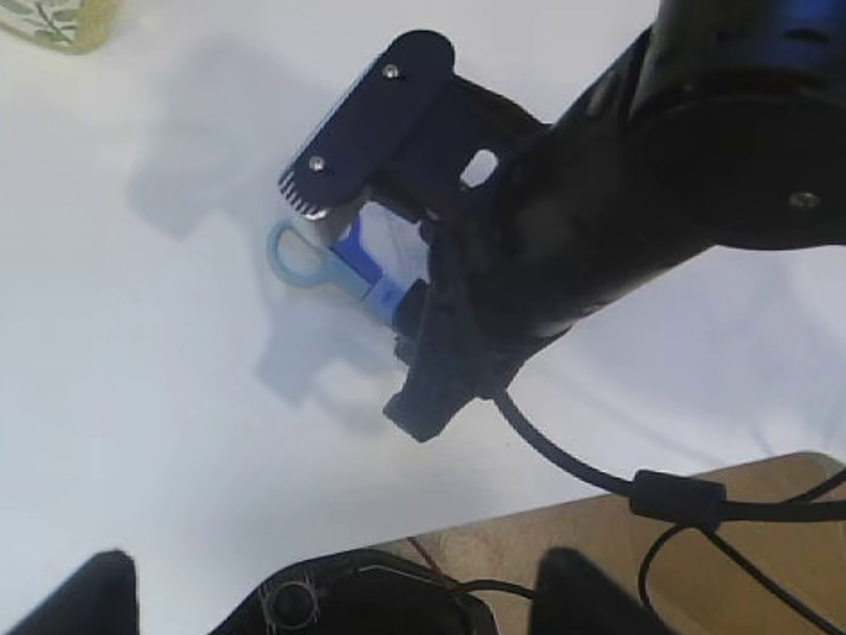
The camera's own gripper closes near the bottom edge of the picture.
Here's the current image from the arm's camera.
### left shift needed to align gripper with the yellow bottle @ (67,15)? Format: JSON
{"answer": true}

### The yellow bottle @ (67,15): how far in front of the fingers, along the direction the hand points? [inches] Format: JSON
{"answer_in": 11.6}

